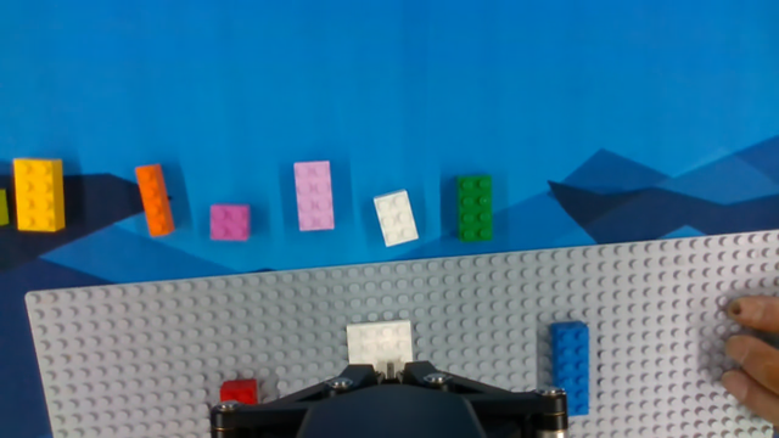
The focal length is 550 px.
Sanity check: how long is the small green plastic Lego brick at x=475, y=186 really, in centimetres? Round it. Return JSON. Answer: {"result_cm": 3}
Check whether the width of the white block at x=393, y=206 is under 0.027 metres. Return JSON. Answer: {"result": true}
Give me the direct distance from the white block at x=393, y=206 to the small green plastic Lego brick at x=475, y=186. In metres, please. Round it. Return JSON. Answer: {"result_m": 0.04}
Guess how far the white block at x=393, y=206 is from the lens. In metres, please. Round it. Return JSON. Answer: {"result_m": 0.26}
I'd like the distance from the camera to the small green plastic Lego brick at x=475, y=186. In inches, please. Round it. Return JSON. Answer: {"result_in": 10}
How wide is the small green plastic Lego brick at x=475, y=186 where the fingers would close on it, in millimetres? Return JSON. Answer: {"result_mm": 16}
